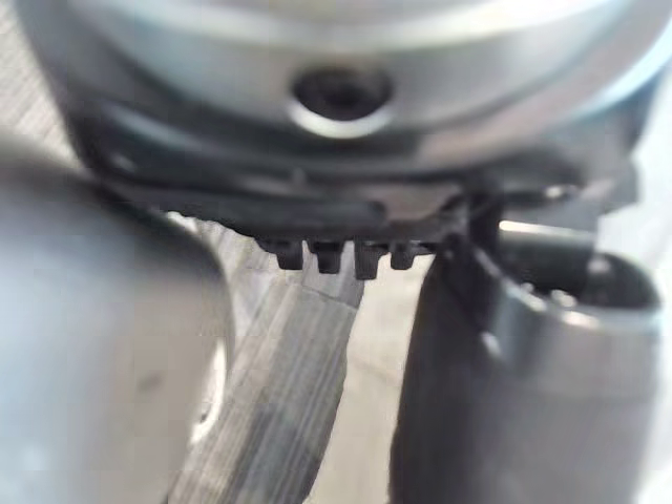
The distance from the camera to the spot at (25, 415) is 81 millimetres.
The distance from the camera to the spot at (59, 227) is 67 millimetres.
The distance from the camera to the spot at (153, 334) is 93 millimetres.
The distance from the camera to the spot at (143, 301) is 157 millimetres.
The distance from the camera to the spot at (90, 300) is 67 millimetres.
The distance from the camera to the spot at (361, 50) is 40 millimetres.
